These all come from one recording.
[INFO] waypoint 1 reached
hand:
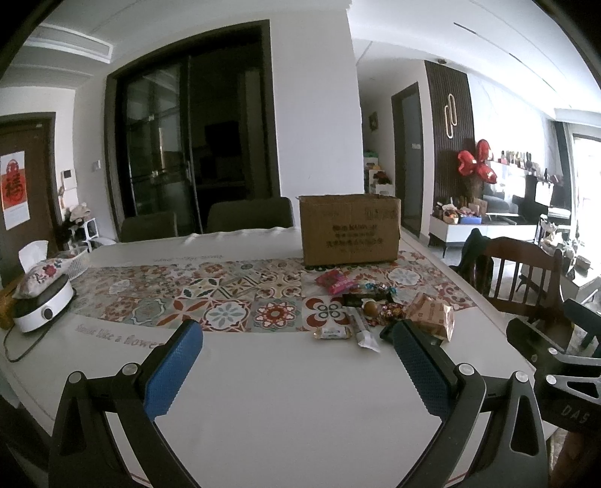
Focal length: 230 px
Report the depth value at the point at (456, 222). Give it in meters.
1.98 metres
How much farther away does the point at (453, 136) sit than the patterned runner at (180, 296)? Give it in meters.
1.51 metres
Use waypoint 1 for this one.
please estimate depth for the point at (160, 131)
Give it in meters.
1.45 metres
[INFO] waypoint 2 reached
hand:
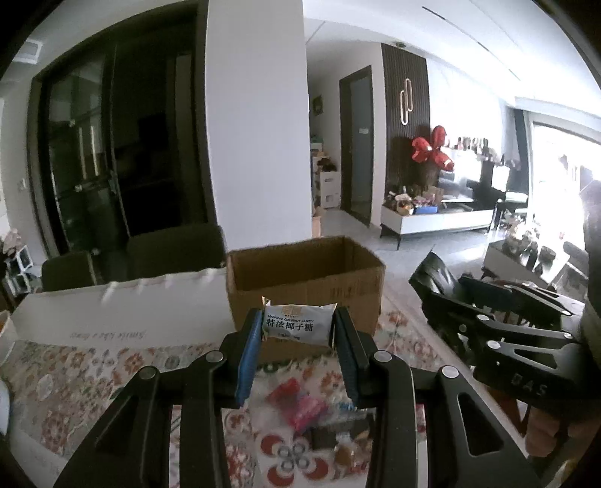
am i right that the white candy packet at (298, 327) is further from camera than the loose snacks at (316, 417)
no
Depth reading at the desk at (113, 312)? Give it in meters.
0.46 metres
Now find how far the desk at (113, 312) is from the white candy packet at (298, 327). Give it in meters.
0.61 metres
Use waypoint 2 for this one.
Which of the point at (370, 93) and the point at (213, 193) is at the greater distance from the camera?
the point at (370, 93)
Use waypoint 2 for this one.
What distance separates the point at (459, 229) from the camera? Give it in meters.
2.41 metres
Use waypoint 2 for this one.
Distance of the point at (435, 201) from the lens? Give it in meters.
2.25 metres
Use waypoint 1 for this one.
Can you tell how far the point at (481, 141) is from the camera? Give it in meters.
1.88 metres
